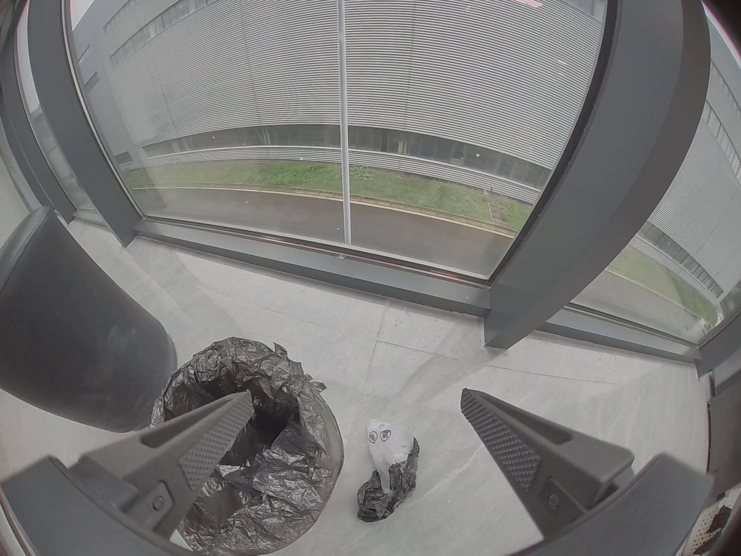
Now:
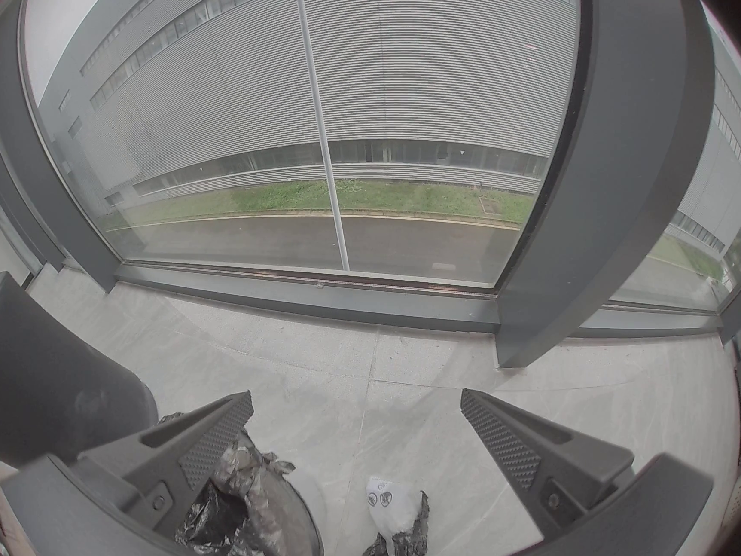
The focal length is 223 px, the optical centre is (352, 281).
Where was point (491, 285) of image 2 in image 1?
[486, 277]
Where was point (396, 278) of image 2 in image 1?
[407, 260]
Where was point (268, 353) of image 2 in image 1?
[289, 310]
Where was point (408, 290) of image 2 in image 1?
[416, 271]
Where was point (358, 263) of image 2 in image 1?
[371, 243]
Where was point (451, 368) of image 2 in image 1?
[445, 340]
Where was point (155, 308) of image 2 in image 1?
[176, 263]
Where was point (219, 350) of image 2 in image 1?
[242, 304]
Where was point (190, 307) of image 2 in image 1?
[214, 265]
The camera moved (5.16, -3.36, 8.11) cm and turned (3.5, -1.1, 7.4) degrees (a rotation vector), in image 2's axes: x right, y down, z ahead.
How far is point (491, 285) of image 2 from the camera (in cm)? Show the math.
Same point in image 1: (486, 277)
Lens distortion: too large to triangulate
Estimated depth ~ 44.8 cm
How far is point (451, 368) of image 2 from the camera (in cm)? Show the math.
Same point in image 1: (445, 340)
Lens distortion: too large to triangulate
Estimated depth ~ 41.1 cm
